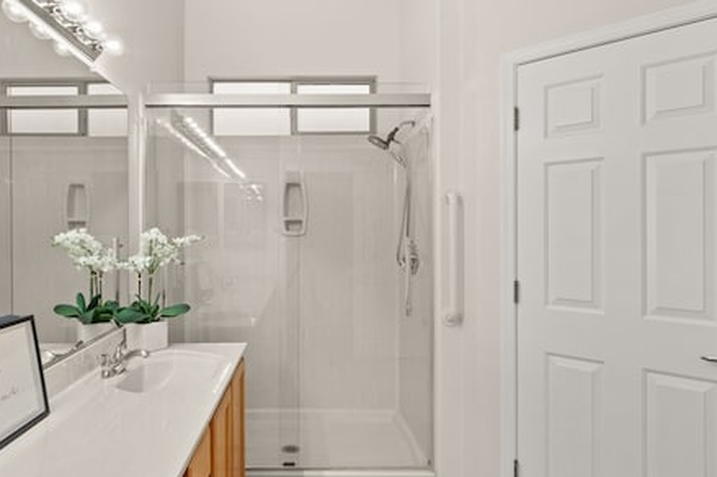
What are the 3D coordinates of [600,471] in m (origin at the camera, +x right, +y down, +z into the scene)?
(0.96, 0.94, 2.12)

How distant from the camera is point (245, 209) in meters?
2.75

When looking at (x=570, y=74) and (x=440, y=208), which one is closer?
(x=570, y=74)

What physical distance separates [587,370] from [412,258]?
1.01 m

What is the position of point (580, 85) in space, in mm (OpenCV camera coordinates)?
(890, -620, 2141)

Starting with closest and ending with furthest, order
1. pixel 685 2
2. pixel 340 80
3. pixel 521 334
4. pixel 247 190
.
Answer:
pixel 685 2
pixel 521 334
pixel 247 190
pixel 340 80

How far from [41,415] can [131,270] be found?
2.88 feet

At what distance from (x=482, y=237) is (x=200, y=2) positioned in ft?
9.25

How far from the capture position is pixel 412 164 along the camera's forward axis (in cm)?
282

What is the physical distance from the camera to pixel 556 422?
2.22 meters

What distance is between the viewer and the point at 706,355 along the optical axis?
190 cm

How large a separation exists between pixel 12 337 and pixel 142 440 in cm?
44

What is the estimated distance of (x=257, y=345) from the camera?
2.78 metres

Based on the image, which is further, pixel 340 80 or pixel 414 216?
pixel 340 80

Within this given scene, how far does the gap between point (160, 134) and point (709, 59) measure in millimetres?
2491

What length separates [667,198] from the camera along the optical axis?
6.48 ft

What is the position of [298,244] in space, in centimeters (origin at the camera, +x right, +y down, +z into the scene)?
(-35, 3, 279)

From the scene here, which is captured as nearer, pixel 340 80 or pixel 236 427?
pixel 236 427

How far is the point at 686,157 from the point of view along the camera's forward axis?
1.94m

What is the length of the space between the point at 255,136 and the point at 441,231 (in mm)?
1149

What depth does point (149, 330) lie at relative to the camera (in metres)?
2.10

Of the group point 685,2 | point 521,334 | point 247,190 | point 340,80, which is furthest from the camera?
point 340,80

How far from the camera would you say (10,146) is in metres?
1.32
